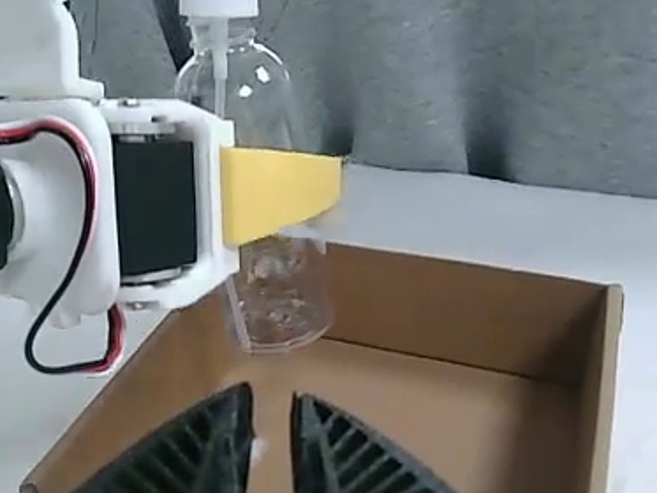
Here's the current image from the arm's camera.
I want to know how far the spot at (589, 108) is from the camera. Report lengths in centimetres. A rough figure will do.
43 cm, roughly.

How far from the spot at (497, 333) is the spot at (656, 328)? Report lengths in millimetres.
The distance is about 86 mm.

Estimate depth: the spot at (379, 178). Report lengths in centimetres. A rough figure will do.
The camera is 49 cm from the spot at (379, 178).

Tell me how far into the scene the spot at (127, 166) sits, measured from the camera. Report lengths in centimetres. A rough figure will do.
18 cm or so.

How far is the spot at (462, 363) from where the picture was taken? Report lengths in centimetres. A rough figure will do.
The spot at (462, 363) sits about 35 cm away.

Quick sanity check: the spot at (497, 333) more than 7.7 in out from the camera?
Yes.

